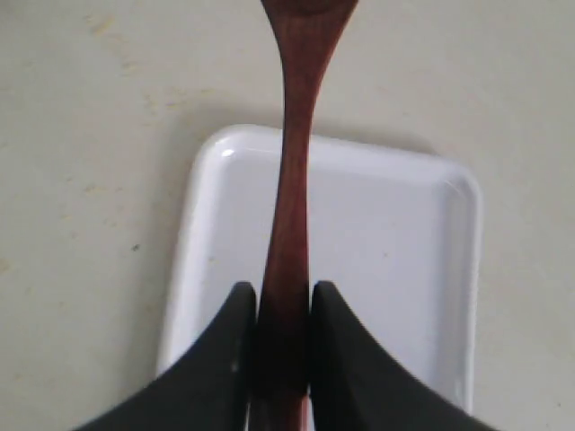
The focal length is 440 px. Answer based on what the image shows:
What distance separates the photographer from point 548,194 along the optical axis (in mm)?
328

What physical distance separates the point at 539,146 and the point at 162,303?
0.945 feet

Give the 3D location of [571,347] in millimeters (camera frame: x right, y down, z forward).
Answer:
(203, 107, 316)

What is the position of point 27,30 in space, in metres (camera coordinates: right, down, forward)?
(-0.153, -0.098, 0.265)

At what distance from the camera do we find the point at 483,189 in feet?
1.040

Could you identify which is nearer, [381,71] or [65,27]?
[65,27]

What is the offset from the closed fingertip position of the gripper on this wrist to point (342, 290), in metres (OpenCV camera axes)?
(0.037, 0.029, 0.166)

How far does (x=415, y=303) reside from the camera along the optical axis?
29.5 cm

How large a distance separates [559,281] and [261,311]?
301 millimetres

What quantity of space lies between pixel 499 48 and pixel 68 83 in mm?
301

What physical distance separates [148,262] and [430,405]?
0.222m

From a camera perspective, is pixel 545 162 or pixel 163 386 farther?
pixel 545 162

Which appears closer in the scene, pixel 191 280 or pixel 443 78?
pixel 191 280

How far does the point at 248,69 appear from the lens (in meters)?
0.291

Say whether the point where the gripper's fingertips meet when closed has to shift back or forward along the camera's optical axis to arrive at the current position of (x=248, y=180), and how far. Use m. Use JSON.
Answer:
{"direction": "forward", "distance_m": 0.161}

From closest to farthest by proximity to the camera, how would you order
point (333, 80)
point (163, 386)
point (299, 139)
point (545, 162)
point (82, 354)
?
point (163, 386), point (299, 139), point (82, 354), point (333, 80), point (545, 162)

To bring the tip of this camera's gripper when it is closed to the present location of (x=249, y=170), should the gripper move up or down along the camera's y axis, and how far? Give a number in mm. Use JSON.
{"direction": "up", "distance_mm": 49}

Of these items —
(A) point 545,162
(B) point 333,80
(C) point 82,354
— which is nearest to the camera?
(C) point 82,354

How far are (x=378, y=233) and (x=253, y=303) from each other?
0.207 m

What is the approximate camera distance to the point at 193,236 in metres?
0.267

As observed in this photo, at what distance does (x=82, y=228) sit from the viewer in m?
0.259

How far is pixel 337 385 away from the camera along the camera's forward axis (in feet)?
0.249

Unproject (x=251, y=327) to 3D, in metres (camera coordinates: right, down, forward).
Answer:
(-0.007, 0.027, 0.093)

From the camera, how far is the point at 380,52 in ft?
1.028

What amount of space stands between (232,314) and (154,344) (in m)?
0.186

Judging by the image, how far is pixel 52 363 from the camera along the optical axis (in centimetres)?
24.7

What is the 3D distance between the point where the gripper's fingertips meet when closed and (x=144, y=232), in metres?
0.168
